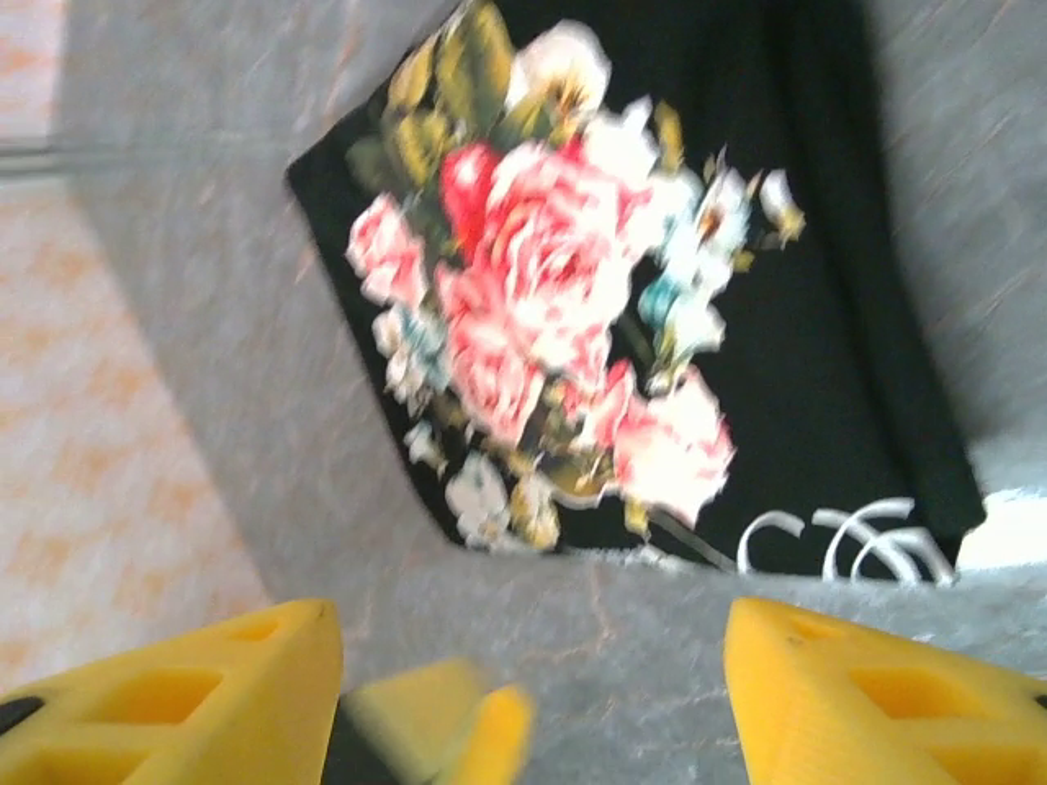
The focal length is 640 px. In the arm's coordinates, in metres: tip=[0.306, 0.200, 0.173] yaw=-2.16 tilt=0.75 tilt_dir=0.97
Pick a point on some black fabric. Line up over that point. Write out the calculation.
Black fabric: pixel (823, 380)
Going straight down, the gripper lands at: (832, 375)
Offset right in the image ~ -0.002 m
Offset up in the image ~ -0.002 m
Image right, in the arm's axes = (cos(yaw), sin(yaw)) = (cos(-2.16), sin(-2.16)) = (-0.556, -0.831)
Image up, in the arm's axes = (-sin(yaw), cos(yaw)) = (0.831, -0.556)
Move = offset right * image right + offset up * image up = -0.002 * (-0.556, -0.831) + (-0.002) * (0.831, -0.556) = (-0.001, 0.003) m
Goal = tip + move = (0.306, 0.200) + (-0.001, 0.003) = (0.305, 0.203) m
Length of the move = sqrt((-0.001)**2 + 0.003**2) = 0.003 m
Lined up to begin with (within 0.02 m)? 0.003 < 0.02, so yes
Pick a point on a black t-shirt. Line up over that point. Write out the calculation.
Black t-shirt: pixel (601, 219)
Going straight down, the gripper lands at: (832, 375)
Offset right in the image ~ -0.082 m
Offset up in the image ~ 0.031 m
Image right, in the arm's axes = (cos(yaw), sin(yaw)) = (cos(-2.16), sin(-2.16)) = (-0.556, -0.831)
Image up, in the arm's axes = (-sin(yaw), cos(yaw)) = (0.831, -0.556)
Move = offset right * image right + offset up * image up = -0.082 * (-0.556, -0.831) + 0.031 * (0.831, -0.556) = (0.071, 0.051) m
Goal = tip + move = (0.306, 0.200) + (0.071, 0.051) = (0.377, 0.251) m
Length of the move = sqrt(0.071**2 + 0.051**2) = 0.087 m
Lined up to begin with (within 0.02 m)? 0.087 >= 0.02, so no
